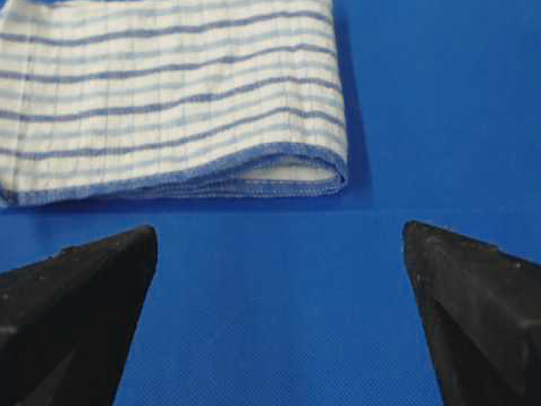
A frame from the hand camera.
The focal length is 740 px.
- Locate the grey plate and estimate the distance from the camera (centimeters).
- no grey plate in this image
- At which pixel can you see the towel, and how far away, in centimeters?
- (166, 95), 37.4 cm
